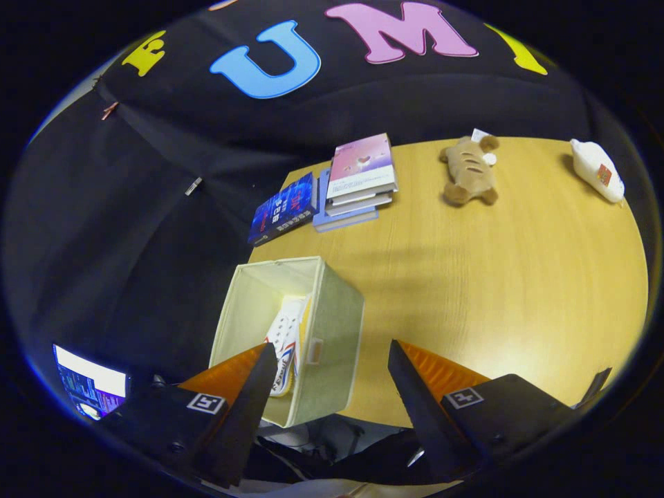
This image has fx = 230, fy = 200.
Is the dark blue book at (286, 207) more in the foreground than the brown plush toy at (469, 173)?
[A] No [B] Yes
A
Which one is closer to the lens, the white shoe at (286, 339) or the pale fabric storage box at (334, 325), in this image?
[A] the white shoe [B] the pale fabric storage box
B
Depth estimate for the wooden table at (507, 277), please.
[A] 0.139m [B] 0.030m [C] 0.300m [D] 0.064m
C
